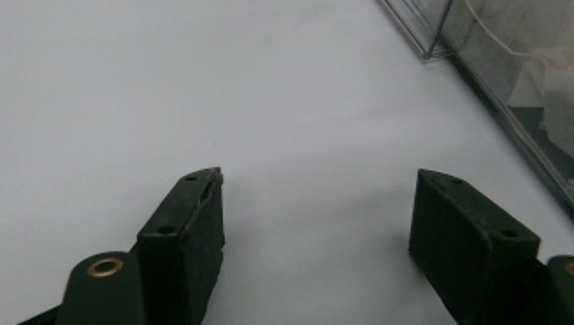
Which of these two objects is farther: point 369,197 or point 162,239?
point 369,197

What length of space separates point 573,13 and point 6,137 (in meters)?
0.18

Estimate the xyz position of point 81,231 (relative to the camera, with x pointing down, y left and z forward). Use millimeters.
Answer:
(21, 62, 113)

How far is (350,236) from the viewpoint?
0.368ft

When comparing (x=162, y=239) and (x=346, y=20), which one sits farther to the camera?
(x=346, y=20)

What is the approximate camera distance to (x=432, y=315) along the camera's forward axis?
9.6 cm

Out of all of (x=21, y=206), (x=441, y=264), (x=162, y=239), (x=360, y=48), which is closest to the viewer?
(x=162, y=239)

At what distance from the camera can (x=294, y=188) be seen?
0.12m

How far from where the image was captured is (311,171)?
0.12 meters

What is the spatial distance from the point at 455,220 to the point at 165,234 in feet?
0.19

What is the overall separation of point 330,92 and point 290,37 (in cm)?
3.3

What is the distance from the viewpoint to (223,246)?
0.11 meters

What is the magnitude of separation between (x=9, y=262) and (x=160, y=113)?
0.07 metres

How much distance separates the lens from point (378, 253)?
109 millimetres

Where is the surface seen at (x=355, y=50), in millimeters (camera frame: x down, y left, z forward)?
(-45, -27, 154)

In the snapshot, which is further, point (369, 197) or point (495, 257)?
point (369, 197)

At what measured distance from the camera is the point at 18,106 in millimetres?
139

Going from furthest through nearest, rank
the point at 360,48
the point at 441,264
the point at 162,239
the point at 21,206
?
the point at 360,48 > the point at 21,206 > the point at 441,264 > the point at 162,239

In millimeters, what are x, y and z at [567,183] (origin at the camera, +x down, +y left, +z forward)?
(6, -84, 115)

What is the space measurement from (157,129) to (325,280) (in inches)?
3.03

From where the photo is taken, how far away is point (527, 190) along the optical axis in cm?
12.0

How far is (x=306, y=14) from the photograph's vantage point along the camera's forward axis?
0.17m

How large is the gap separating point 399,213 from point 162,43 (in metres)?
0.11
